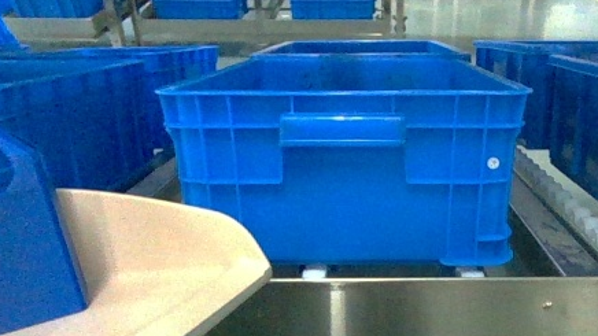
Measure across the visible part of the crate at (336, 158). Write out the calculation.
Real size ~ 29.3 cm
Edges: (178, 156), (512, 161)
Size in the image = sqrt((512 - 178)**2 + (161 - 156)**2) = 334 px
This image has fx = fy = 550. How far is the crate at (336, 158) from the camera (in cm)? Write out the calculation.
Distance = focal length * real size / size in the image = 550 * 29.3 / 334 = 48.2 cm
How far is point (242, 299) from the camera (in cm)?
27.5
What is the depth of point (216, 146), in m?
0.472
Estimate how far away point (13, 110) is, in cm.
53.1
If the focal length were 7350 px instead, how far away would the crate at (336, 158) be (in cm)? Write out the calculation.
Distance = focal length * real size / size in the image = 7350 * 29.3 / 334 = 644.8 cm
